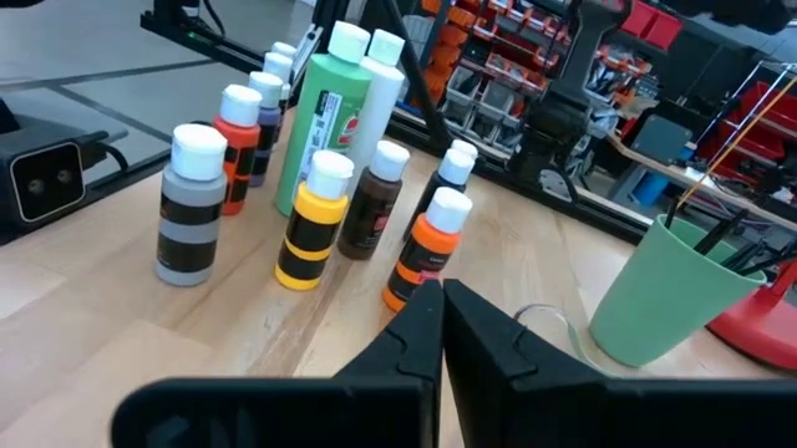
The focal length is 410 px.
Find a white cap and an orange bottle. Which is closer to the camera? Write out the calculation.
White cap: pixel (197, 141), depth ≈ 21.3 cm
Orange bottle: pixel (436, 235), depth ≈ 27.5 cm
Compare the depths: 21.3 < 27.5
Closer to the camera: white cap
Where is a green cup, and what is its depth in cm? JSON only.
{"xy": [674, 290], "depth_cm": 31.0}
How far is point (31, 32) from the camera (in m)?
2.289
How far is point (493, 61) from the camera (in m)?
2.179
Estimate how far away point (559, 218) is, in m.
0.603
